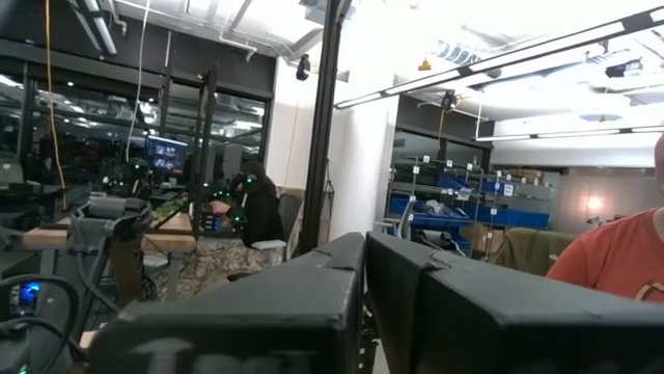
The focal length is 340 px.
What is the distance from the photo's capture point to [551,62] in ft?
11.394

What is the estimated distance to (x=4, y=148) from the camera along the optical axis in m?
3.430

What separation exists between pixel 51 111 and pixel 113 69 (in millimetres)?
811

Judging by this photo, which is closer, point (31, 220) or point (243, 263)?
point (243, 263)

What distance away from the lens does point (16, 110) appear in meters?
3.496

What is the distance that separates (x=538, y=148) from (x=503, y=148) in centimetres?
48.0

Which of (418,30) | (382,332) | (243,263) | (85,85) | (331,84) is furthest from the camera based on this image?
(85,85)

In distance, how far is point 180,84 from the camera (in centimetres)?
434.1

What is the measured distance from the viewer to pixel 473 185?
17.220 feet

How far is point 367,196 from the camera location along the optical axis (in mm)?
4594

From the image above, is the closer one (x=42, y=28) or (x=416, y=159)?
(x=42, y=28)

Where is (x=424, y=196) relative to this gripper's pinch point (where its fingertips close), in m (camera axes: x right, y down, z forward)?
(1.355, 0.080, 4.956)

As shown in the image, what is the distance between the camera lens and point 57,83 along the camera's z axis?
12.160 feet

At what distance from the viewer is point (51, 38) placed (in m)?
3.631

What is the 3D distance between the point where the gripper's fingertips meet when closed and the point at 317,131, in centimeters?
70.1

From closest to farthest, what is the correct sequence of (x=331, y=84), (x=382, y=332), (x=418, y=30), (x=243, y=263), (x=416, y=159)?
(x=382, y=332) → (x=331, y=84) → (x=243, y=263) → (x=418, y=30) → (x=416, y=159)

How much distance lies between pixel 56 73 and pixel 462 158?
5.397 metres

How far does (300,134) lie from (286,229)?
252.5 centimetres

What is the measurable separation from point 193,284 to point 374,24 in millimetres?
2833

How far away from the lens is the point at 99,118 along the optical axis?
12.723 feet

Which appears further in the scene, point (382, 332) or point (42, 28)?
point (42, 28)

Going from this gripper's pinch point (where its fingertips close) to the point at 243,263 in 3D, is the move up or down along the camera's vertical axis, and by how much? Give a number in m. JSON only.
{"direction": "down", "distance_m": 0.485}

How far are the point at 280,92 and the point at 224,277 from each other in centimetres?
310.7

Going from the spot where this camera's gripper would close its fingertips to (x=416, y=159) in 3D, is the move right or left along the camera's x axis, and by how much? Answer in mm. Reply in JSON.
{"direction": "right", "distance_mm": 1233}

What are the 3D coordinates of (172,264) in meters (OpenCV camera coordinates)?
(-0.875, 0.401, 1.809)

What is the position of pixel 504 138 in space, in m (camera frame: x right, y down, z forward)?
(2.651, -0.802, 5.195)

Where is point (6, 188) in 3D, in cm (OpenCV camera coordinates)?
(-332.4, -1.8, 337.3)
